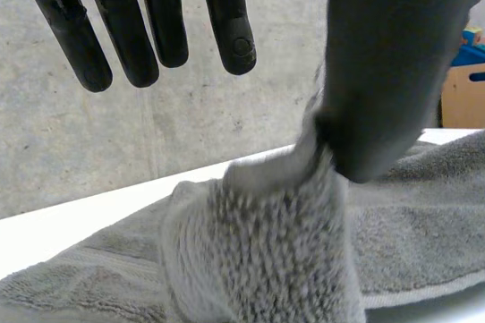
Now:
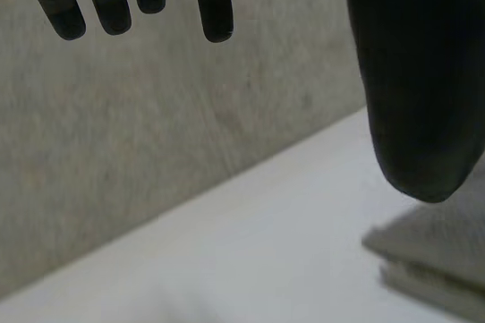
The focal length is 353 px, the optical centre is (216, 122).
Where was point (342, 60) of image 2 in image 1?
[276, 98]
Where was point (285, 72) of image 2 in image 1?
[226, 94]
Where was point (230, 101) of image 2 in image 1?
[170, 106]
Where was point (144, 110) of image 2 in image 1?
[85, 91]
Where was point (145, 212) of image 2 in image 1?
[58, 193]
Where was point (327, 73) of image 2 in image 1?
[261, 106]
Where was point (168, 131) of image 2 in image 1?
[103, 118]
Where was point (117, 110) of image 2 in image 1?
[57, 83]
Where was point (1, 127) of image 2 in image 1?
out of view
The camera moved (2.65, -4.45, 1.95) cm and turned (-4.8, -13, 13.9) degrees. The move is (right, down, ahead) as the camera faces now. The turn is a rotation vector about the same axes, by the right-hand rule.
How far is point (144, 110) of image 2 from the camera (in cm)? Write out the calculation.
In image 1: (85, 91)
Lens distortion: small
With the camera's turn undone = (85, 91) rotated by (4.8, 13, -13.9) degrees = (162, 85)
Disparity in y = 85 - 110 = -25 px
Pixels from centre = 85 - 122 = -37 px
Depth = (focal length * move down - pixels from centre * move ahead) / disparity = (353 * (-4.45) - (-37) * 1.95) / (-25) = (-1570.85 - (-72.15)) / (-25) = -1498.7 / (-25) = 59.9 cm
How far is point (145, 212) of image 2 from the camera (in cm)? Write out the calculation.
In image 1: (58, 193)
Lens distortion: small
With the camera's turn undone = (58, 193) rotated by (4.8, 13, -13.9) degrees = (164, 183)
Disparity in y = 183 - 212 = -29 px
Pixels from centre = 183 - 122 = 61 px
Depth = (focal length * move down - pixels from centre * move ahead) / disparity = (353 * (-4.45) - 61 * 1.95) / (-29) = (-1570.85 - 118.95) / (-29) = -1689.8 / (-29) = 58.3 cm
